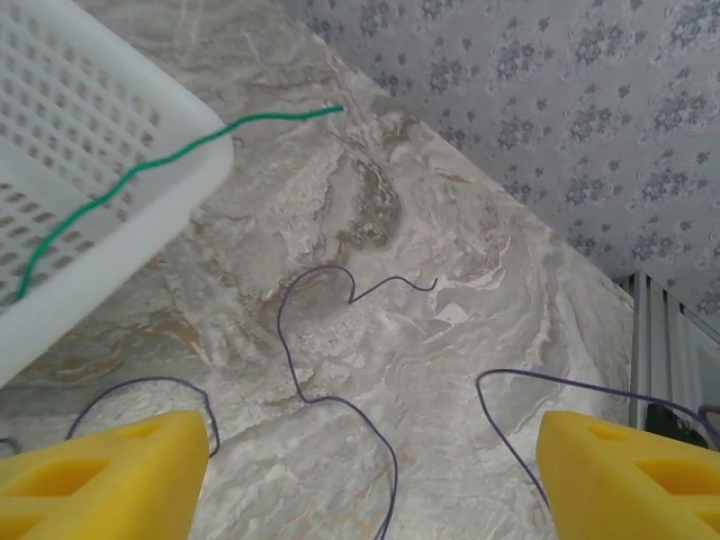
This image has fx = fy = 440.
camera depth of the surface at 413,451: 293 mm.
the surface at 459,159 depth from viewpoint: 524 mm.
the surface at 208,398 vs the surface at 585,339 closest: The surface at 208,398.
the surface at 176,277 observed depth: 281 mm.
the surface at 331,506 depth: 250 mm.
